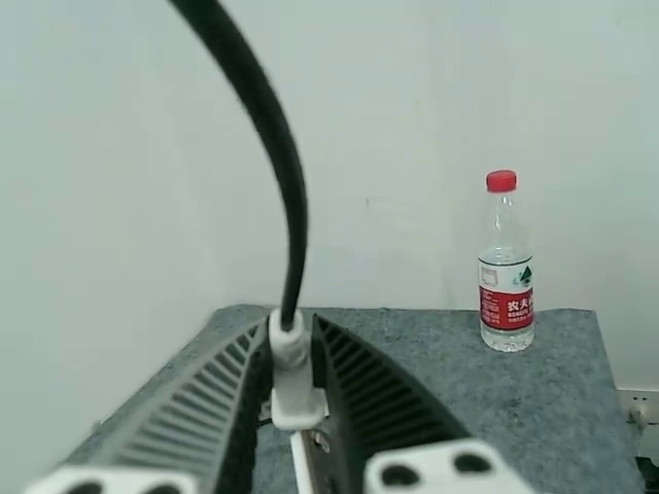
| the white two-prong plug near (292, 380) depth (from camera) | 128 millimetres |
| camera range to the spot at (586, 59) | 546 millimetres |
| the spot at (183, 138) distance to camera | 741 millimetres |
